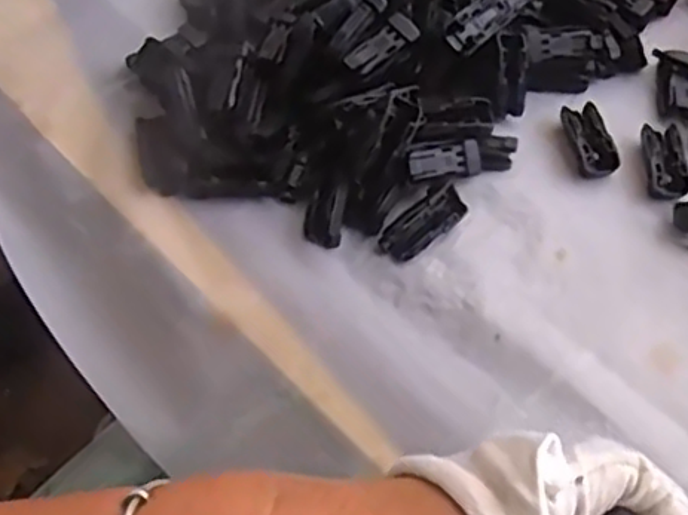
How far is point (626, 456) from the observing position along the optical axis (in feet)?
0.926

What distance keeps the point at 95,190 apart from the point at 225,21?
13.0cm

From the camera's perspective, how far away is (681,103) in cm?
47.2

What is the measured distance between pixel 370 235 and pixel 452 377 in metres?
0.088

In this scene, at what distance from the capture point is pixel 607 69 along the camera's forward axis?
489mm

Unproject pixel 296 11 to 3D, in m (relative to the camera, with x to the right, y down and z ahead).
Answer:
(-0.027, -0.142, 0.488)

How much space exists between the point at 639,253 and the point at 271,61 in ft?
0.739

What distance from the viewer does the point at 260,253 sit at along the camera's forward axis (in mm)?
435

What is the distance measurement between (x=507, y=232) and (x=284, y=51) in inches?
6.27

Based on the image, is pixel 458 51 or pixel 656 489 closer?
pixel 656 489

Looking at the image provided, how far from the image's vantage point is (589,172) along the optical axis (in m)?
0.455

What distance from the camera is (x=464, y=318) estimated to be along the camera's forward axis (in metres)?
0.411

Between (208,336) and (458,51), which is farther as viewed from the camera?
(458,51)

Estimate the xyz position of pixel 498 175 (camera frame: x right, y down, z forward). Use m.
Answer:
(0.084, -0.045, 0.455)

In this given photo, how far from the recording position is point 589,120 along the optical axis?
46.1 centimetres

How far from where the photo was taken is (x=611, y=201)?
17.69 inches

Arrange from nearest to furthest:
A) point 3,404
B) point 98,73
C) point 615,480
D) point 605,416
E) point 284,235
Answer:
point 615,480 → point 605,416 → point 284,235 → point 98,73 → point 3,404

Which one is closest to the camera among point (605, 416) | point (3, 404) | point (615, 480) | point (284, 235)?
point (615, 480)

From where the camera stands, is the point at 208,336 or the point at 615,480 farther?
the point at 208,336

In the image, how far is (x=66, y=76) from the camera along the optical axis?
0.500 m

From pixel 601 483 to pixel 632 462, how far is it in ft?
0.052

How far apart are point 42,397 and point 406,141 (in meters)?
0.603

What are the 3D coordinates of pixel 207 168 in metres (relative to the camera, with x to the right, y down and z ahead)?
(-0.070, -0.047, 0.449)
